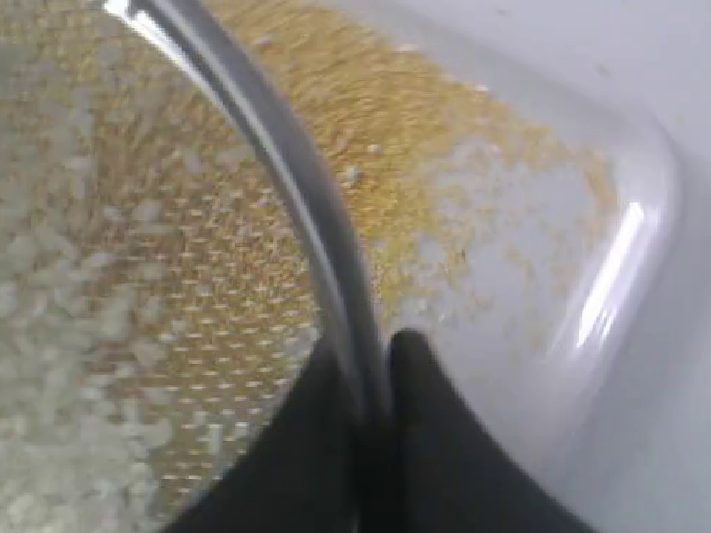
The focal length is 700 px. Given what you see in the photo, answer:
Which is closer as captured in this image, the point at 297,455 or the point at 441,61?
the point at 297,455

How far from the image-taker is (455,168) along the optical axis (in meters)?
0.22

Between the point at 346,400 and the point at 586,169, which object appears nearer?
the point at 346,400

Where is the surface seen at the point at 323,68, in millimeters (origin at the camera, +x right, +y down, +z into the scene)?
(-10, -62, 217)

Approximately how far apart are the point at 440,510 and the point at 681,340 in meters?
0.17

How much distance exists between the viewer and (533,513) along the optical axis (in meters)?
0.07

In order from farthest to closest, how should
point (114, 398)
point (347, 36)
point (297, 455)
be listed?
point (347, 36), point (114, 398), point (297, 455)

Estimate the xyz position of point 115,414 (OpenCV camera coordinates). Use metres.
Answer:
(-0.043, 0.027, 0.133)

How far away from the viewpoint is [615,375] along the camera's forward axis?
8.66 inches

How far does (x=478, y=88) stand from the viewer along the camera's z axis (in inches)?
8.59

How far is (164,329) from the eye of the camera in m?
0.13

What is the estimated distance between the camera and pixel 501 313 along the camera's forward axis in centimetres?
21.9

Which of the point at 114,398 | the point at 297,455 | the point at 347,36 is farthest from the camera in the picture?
the point at 347,36

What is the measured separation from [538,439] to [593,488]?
23 mm

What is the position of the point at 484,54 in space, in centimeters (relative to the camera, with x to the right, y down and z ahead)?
(4.1, -6.8, 21.8)

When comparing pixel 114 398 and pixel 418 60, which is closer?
pixel 114 398

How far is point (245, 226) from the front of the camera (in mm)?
131

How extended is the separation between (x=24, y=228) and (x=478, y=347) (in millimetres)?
137

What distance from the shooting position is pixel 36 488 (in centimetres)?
13.4

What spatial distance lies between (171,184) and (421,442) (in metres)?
0.07

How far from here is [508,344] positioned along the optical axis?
220 mm

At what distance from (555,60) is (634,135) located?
0.04 metres
